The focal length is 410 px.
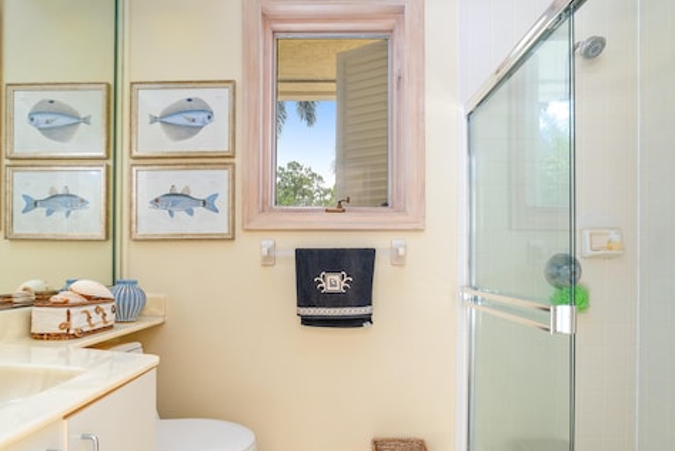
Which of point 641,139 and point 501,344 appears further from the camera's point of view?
point 641,139

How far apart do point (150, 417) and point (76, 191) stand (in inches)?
41.8

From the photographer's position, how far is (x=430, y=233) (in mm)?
1801

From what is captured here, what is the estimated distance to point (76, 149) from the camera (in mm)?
1677

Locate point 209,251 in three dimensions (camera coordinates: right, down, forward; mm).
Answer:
(-566, 121, 1791)

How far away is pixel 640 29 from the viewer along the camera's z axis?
1834mm

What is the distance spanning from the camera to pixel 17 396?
91cm

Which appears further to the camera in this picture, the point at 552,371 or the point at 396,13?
the point at 396,13

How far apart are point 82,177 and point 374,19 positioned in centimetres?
145

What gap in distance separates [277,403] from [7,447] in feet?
4.17

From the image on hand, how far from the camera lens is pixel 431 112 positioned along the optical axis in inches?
72.8

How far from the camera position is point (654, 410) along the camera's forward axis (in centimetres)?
162

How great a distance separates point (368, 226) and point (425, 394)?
77 cm

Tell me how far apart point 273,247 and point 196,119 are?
663 mm

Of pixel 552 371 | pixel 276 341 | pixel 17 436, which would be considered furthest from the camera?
pixel 276 341

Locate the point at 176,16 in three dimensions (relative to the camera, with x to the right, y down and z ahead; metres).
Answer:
(-0.71, -0.92, 1.88)

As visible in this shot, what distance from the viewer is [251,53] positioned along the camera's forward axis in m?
1.85

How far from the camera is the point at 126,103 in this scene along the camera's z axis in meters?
1.85

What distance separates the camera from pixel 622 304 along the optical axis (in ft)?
5.72

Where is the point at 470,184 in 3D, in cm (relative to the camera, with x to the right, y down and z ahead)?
(57, -17, 181)

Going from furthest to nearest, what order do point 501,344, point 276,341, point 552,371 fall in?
point 276,341, point 501,344, point 552,371

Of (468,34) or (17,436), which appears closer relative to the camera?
(17,436)

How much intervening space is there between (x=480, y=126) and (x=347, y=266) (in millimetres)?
792
